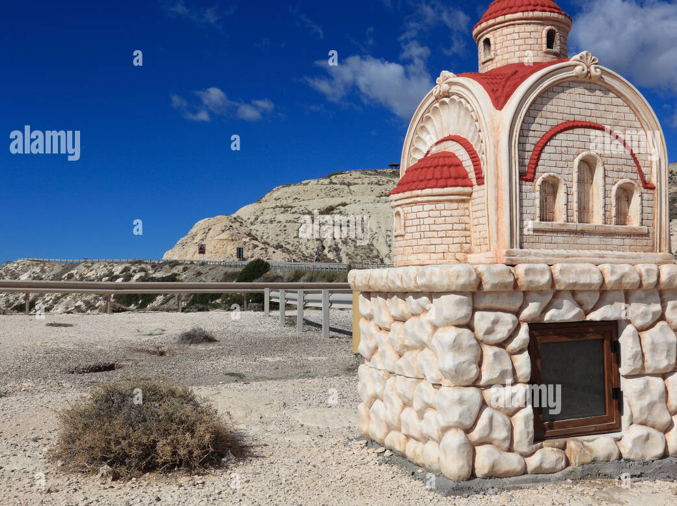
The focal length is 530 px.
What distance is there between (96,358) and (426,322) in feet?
26.4

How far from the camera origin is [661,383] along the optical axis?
5.11 metres

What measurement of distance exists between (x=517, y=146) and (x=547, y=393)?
2258mm

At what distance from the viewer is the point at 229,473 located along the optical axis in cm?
496

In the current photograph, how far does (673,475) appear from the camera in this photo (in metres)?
4.99

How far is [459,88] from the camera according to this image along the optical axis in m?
5.35

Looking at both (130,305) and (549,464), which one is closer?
(549,464)

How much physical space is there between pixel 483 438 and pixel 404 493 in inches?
32.3

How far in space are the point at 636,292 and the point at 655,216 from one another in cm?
96

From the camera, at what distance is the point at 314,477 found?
16.1 feet

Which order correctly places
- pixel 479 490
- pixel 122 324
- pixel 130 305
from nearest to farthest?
pixel 479 490 → pixel 122 324 → pixel 130 305

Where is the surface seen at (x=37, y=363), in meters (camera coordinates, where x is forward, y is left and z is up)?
(9.72, 5.54, -2.04)

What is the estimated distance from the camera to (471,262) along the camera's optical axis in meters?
4.94

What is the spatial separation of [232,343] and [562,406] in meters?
9.17

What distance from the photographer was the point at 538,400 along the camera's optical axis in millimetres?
4773

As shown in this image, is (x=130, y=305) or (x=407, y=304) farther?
(x=130, y=305)

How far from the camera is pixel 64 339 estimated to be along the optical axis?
12092 mm

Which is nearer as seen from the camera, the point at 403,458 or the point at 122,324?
the point at 403,458

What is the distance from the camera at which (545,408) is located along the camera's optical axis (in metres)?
4.81

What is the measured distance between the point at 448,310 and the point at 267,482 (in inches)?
88.3

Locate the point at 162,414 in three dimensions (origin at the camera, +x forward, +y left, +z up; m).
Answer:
(5.15, 1.72, -1.58)

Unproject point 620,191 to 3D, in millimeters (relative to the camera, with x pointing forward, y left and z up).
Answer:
(5410, -2853, 621)

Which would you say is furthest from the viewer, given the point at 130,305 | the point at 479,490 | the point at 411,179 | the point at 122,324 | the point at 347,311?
the point at 130,305
